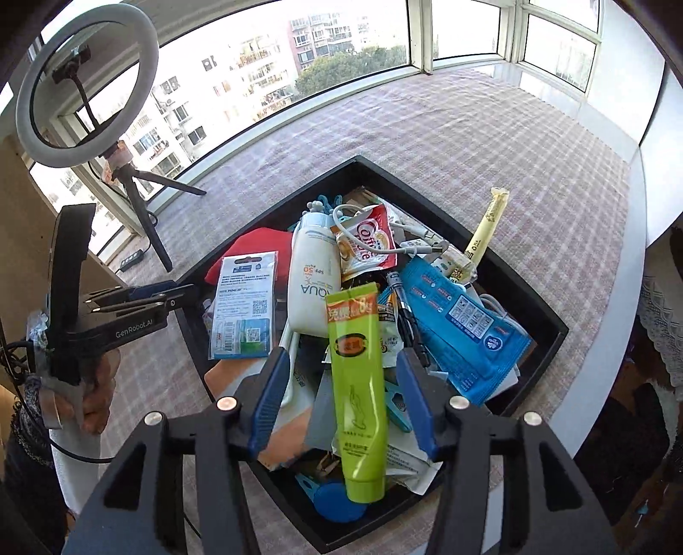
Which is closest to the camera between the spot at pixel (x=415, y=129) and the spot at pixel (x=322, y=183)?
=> spot at pixel (x=322, y=183)
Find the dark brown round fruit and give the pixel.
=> Not in the image.
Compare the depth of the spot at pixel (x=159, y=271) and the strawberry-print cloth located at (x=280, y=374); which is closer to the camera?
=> Not visible.
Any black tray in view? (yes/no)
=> Yes.
